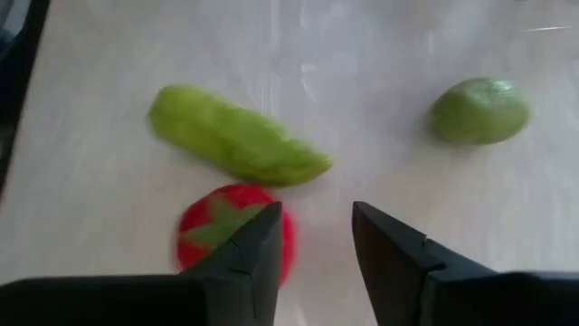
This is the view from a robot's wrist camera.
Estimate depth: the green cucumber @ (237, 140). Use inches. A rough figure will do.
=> Approx. 7 in
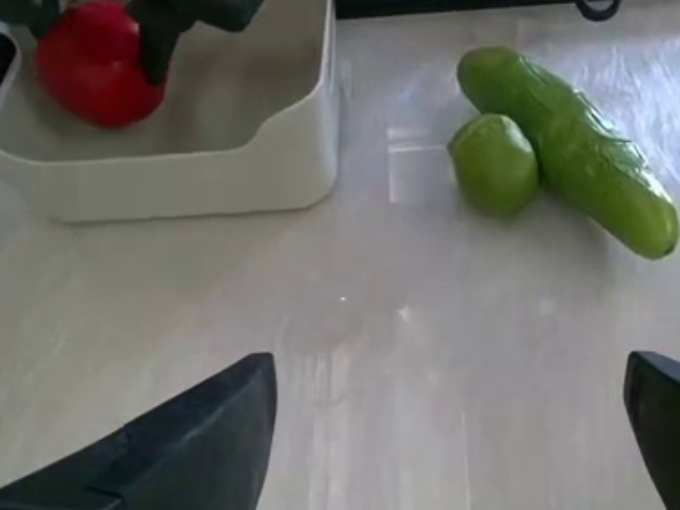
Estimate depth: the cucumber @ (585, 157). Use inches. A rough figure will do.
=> Approx. 11 in
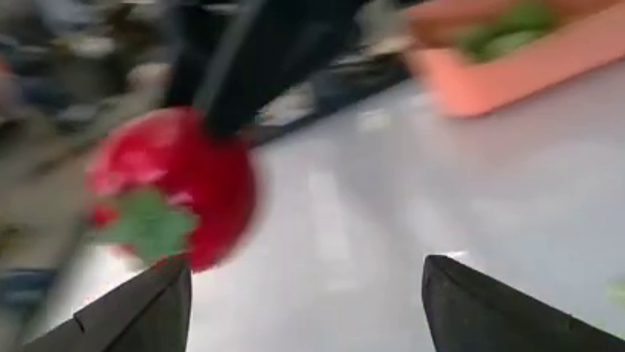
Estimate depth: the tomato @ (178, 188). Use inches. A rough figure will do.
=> Approx. 7 in
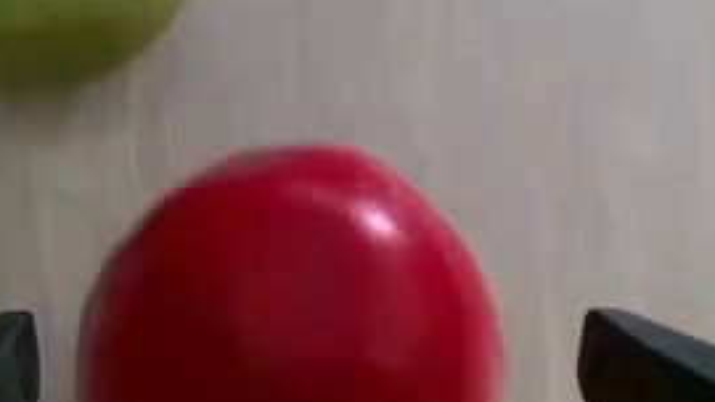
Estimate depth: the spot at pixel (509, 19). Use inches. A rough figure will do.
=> Approx. 8 in
